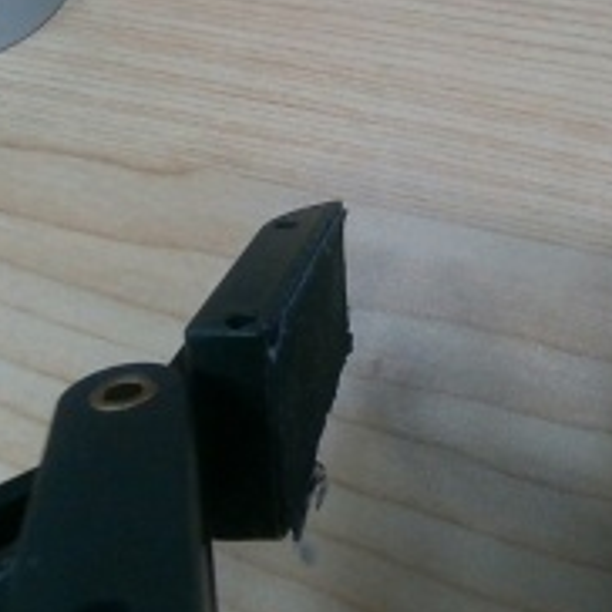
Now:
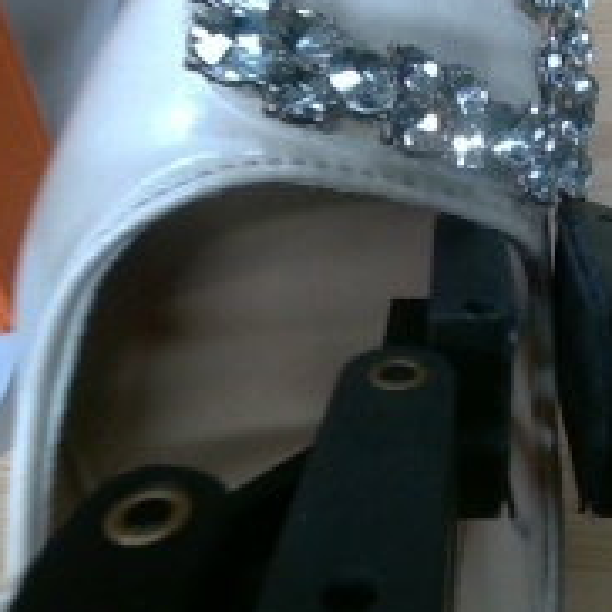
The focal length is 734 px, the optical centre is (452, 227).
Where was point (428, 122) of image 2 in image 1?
out of view
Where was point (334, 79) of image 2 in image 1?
out of view
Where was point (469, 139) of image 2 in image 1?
out of view
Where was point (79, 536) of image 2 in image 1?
on the gripper
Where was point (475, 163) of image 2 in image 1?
out of view
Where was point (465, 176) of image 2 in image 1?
out of view
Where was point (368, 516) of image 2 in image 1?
on the gripper
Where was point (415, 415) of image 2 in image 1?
on the gripper
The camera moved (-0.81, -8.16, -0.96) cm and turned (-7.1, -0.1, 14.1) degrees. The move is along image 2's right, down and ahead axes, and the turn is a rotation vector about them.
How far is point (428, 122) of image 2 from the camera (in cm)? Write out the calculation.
In image 1: out of view, so can't triangulate
Depth by eye ≈ 8.9 cm
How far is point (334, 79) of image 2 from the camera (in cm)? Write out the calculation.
In image 1: out of view, so can't triangulate
Depth by eye ≈ 8.5 cm
